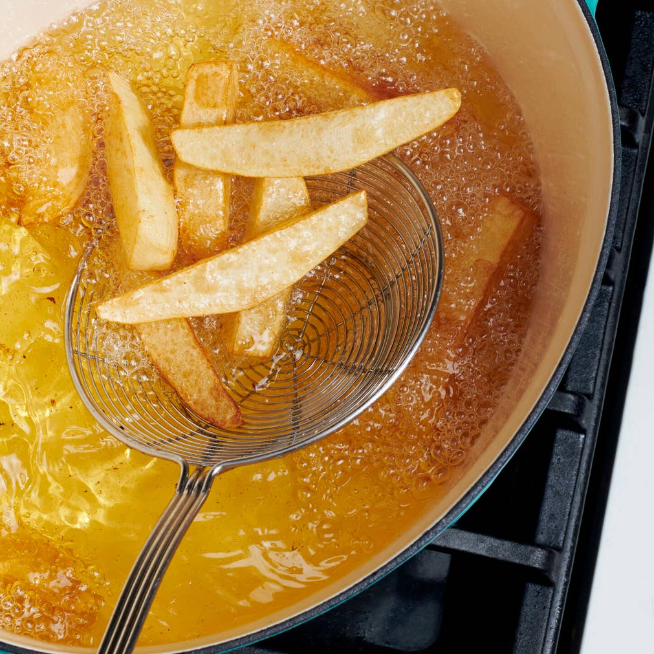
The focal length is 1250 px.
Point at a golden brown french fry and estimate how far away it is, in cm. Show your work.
Location: (316, 137)
Edges: (182, 158), (458, 107)
Apparent size = sqrt((458 - 182)^2 + (158 - 107)^2) = 281 px
True size ≈ 10.0 cm
Depth = focal length * true size / apparent size = 1250 * 10.0 / 281 = 44.5 cm
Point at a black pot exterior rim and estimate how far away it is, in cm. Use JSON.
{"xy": [407, 550], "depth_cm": 40.1}
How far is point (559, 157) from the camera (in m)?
0.469
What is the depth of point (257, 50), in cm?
50.5
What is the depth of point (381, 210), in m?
0.488
